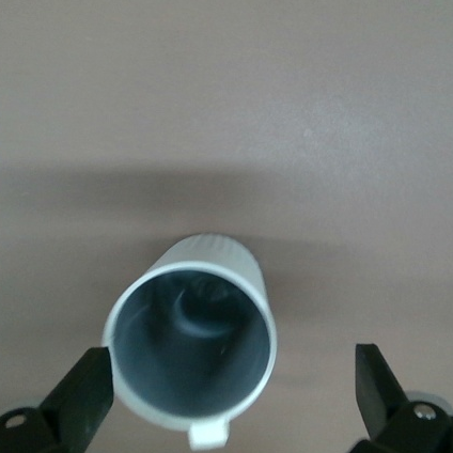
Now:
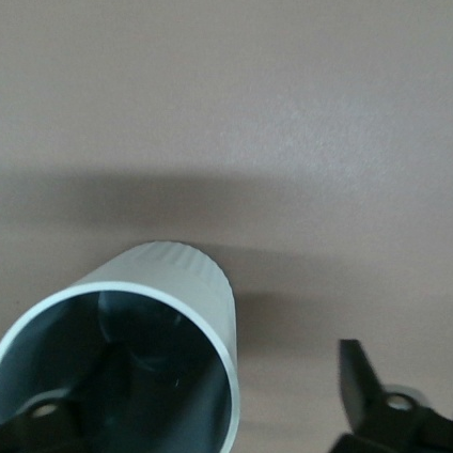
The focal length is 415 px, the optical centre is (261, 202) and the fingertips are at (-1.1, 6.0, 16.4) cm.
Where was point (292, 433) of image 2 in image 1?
[305, 382]
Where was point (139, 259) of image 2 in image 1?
[196, 247]
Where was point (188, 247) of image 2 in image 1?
[227, 237]
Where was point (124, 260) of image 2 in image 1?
[185, 248]
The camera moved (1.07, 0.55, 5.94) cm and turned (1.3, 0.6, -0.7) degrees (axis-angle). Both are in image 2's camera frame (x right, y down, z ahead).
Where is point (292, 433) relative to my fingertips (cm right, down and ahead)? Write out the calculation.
Same point in image 1: (305, 382)
Lens distortion: small
Corrected for the turn = (305, 382) rotated by (-1.3, -0.6, 0.7) degrees = (299, 394)
Disparity in y = 394 − 433 = -39 px
Pixels from centre = 394 − 202 = 192 px
Depth = (focal length × move down − pixels from centre × move ahead) ÷ disparity = (415 × 0.55 − 192 × 5.94) ÷ (-39) = (228.25 − 1140.48) ÷ (-39) = -912.23 ÷ (-39) = 23.4 cm
Right of the camera = (x − centre x) × depth ÷ focal length = (292 − 261) × 23.4 ÷ 415 = 1.7 cm
Down from the camera = (y − centre y) × depth ÷ focal length = (433 − 202) × 23.4 ÷ 415 = 13.0 cm
From the fingertips = (right, down, depth) − fingertips = (1.7, 13.0, 23.4) − (-1.1, 6.0, 16.4) = (2.8, 7.0, 7.0) cm
Between the fingers? no
